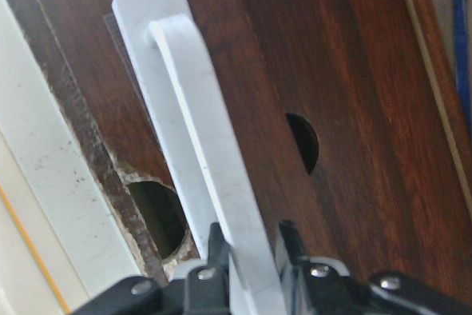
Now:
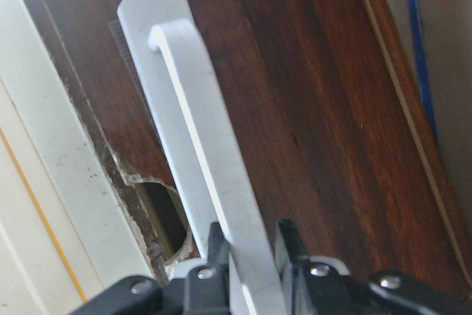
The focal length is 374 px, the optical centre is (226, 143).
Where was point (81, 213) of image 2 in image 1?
[66, 224]
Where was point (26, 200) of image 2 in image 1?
[0, 209]
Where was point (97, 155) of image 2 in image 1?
[84, 156]
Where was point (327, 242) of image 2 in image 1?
[347, 251]
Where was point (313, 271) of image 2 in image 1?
on the gripper
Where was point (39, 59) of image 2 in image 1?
[11, 39]
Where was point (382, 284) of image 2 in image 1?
on the gripper
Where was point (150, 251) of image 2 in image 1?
[149, 267]
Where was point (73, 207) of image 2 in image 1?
[56, 217]
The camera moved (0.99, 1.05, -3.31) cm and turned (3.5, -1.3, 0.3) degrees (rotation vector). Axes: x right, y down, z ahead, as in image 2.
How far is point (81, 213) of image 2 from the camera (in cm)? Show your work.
In image 1: (66, 224)
Lens distortion: small
Without the rotation = (66, 224) rotated by (-3.5, 1.3, -0.3) degrees = (74, 248)
Disparity in y = 248 − 213 = 35 px
Pixels from centre = 248 − 143 = 105 px
Depth = (focal length × move down − pixels from centre × move ahead) / disparity = (374 × 1.05 − 105 × (-3.31)) / 35 = (392.7 − (-347.55)) / 35 = 740.25 / 35 = 21.1 cm
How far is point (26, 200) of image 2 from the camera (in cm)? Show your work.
In image 1: (0, 209)
Lens distortion: small
Without the rotation = (0, 209) rotated by (-3.5, 1.3, -0.3) degrees = (9, 233)
Disparity in y = 233 − 200 = 33 px
Pixels from centre = 233 − 143 = 90 px
Depth = (focal length × move down − pixels from centre × move ahead) / disparity = (374 × 1.05 − 90 × (-3.31)) / 33 = (392.7 − (-297.9)) / 33 = 690.6 / 33 = 20.9 cm
